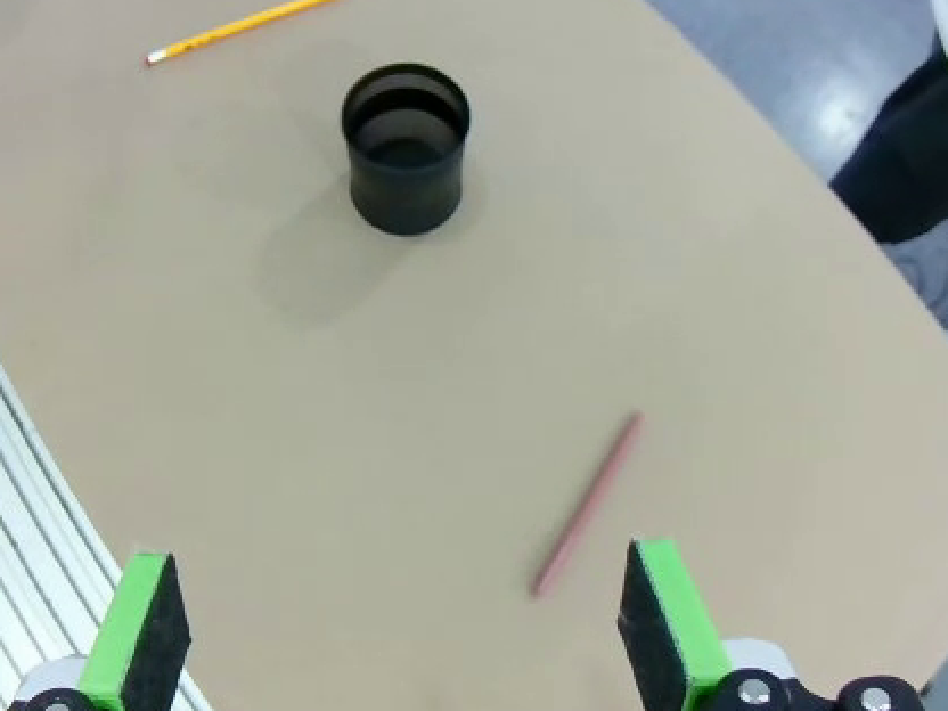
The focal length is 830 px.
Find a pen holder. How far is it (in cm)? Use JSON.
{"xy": [406, 117], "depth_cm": 56.6}
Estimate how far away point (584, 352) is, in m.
0.566
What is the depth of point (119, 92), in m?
0.638
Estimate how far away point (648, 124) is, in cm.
61.9
